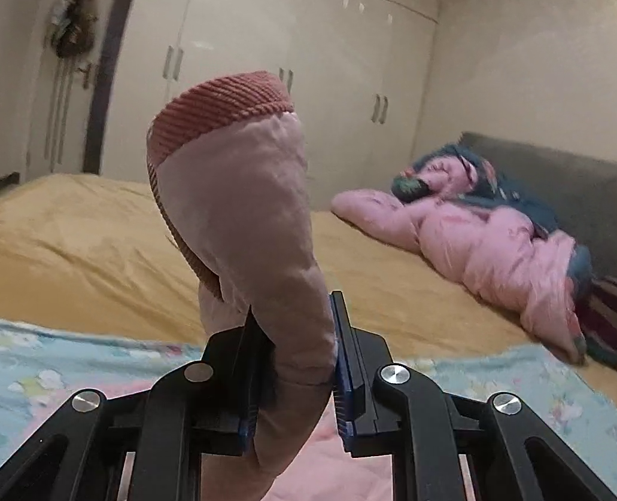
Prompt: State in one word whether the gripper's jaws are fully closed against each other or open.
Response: Open

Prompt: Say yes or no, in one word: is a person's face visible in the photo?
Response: No

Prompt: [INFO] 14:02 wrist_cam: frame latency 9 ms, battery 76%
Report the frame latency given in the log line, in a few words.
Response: 9 ms

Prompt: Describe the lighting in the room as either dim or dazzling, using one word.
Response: Dim

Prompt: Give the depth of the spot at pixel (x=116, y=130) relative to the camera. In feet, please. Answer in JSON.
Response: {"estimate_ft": 7.1}

